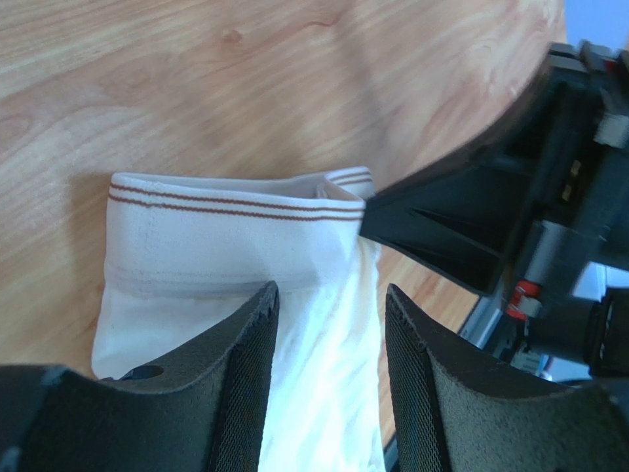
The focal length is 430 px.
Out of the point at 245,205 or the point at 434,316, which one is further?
the point at 434,316

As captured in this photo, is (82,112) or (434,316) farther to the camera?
(434,316)

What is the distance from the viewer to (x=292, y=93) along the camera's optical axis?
201 millimetres

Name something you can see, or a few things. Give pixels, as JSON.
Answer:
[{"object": "cloth", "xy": [329, 295]}]

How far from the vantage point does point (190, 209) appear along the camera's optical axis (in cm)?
15.4

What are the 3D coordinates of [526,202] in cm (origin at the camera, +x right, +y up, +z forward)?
(8.1, 1.3, 16.0)

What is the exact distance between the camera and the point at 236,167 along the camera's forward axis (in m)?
0.185

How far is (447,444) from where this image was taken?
62 millimetres

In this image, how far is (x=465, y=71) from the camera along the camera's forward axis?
308 millimetres

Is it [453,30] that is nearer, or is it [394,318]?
[394,318]

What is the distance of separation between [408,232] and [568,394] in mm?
172

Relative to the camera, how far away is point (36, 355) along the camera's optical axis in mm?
140

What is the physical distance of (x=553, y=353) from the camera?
390mm

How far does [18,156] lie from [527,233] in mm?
178

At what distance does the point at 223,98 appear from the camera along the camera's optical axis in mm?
177

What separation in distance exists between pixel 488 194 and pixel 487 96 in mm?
198

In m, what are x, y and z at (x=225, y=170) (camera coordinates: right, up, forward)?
(-0.037, 0.027, 0.181)
